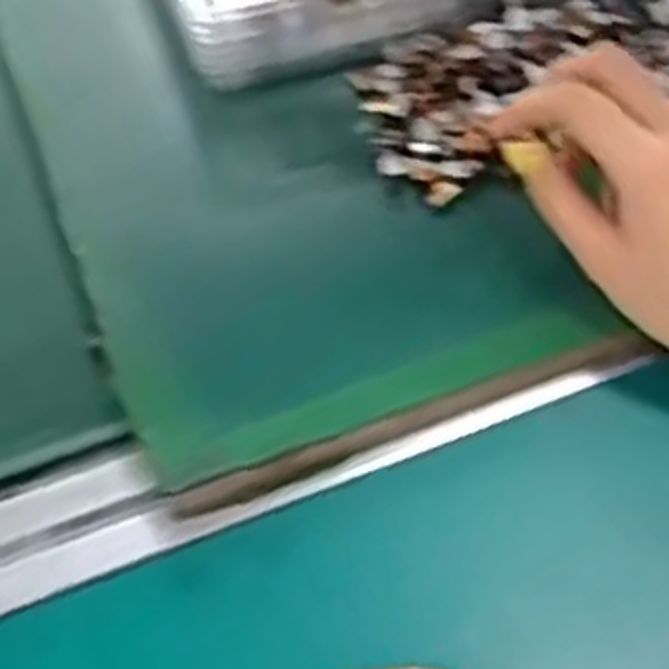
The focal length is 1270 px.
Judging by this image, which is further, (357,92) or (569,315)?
(357,92)

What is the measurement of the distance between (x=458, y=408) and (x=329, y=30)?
0.18 metres

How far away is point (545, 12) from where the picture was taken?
0.54 metres

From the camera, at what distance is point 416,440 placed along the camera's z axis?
1.509 ft

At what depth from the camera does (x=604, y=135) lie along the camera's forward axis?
42.5 centimetres

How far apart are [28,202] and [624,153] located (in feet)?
1.20

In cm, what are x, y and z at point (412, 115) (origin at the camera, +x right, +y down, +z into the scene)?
(3.2, -9.1, 52.1)

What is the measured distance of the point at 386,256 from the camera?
0.50m

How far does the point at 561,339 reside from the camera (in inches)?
17.99

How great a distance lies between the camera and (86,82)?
667 mm

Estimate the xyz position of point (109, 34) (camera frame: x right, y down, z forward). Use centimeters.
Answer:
(-11.5, -15.5, 66.1)

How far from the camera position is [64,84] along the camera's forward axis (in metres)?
0.67

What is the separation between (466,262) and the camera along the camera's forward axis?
485 mm

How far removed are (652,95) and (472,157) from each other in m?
0.10

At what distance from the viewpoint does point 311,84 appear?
0.54 m

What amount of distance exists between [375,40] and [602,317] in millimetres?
174

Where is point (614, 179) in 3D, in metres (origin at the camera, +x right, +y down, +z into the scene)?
(0.096, -0.053, 0.426)

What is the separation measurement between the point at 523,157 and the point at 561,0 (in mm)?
136

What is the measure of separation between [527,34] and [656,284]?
0.487 feet

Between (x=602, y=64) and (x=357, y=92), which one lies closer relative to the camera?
(x=602, y=64)
